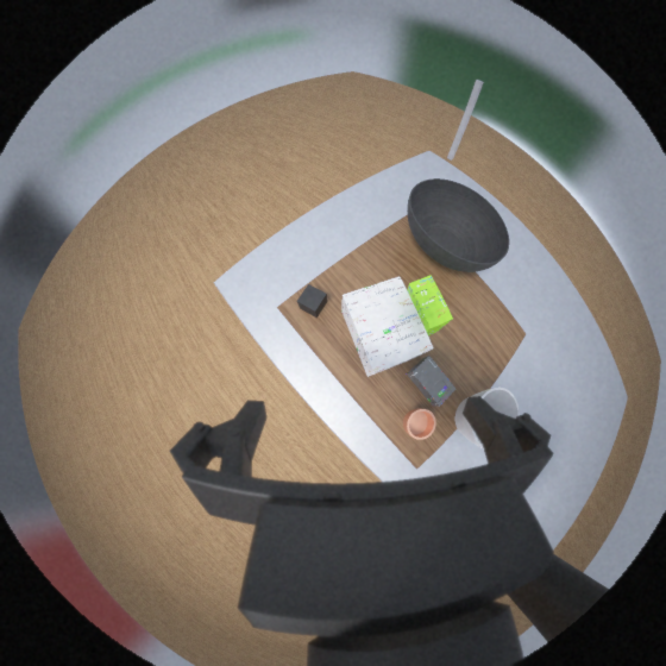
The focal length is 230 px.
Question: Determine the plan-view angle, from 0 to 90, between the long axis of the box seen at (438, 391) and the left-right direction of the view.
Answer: 51 degrees

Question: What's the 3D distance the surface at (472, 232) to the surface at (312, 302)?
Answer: 0.357 m

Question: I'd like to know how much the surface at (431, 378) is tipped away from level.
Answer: 0 degrees

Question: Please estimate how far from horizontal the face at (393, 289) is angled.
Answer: 0 degrees

